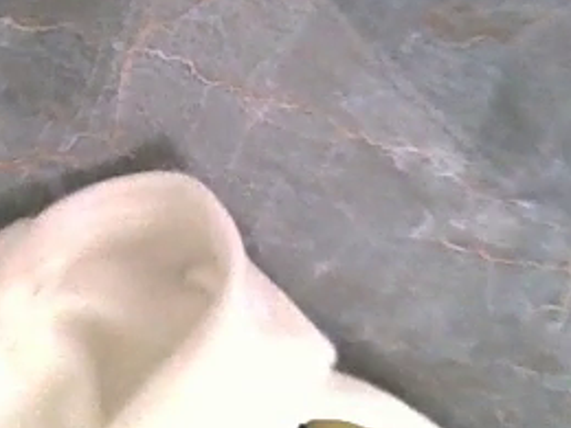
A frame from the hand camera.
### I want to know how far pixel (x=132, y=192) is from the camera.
15.1 cm.

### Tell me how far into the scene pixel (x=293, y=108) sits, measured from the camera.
Approximately 16.1 cm.

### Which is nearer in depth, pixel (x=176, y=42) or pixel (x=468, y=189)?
Pixel (x=176, y=42) sits closer.

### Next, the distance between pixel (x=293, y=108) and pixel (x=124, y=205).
3.6 cm or so.

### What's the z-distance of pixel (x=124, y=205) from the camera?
Somewhere near 15.1 cm.

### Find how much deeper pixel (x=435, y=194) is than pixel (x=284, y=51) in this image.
Pixel (x=435, y=194) is 2.7 cm farther back.

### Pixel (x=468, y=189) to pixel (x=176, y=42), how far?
My estimate is 7.1 cm.

